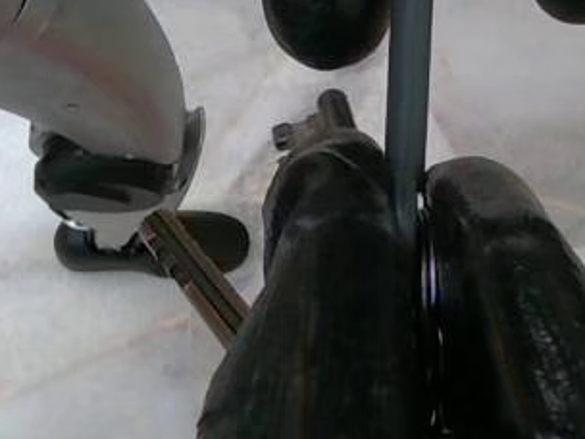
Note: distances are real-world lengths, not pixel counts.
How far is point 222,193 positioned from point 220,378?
763mm

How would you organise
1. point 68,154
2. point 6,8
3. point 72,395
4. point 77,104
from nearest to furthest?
point 6,8 → point 77,104 → point 68,154 → point 72,395

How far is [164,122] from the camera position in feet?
1.413

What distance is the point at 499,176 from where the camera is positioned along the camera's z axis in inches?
3.43

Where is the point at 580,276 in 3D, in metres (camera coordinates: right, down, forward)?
(0.025, 0.005, 0.067)

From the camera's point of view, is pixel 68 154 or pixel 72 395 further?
pixel 72 395

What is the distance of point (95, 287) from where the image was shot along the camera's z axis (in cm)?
79.2

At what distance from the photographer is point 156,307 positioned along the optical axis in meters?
0.790

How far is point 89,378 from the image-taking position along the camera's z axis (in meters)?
0.768

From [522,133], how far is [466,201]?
850 millimetres

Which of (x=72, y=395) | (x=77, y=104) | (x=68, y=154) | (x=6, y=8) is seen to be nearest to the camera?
(x=6, y=8)

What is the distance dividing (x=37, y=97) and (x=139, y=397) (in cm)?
47.0

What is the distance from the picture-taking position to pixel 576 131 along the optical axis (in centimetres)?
89.1

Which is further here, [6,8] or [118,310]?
[118,310]

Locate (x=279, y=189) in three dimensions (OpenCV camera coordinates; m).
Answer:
(-0.001, -0.004, 0.090)

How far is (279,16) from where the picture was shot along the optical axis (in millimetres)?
93

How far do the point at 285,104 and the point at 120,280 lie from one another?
0.254 meters

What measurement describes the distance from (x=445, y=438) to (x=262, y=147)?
2.571 ft

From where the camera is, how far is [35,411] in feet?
2.487

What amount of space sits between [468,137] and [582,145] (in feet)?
0.459

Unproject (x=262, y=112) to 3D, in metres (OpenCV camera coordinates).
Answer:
(-0.031, -0.118, 0.862)

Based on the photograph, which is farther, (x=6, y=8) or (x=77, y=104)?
(x=77, y=104)

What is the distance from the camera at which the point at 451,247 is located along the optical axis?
7.7 centimetres
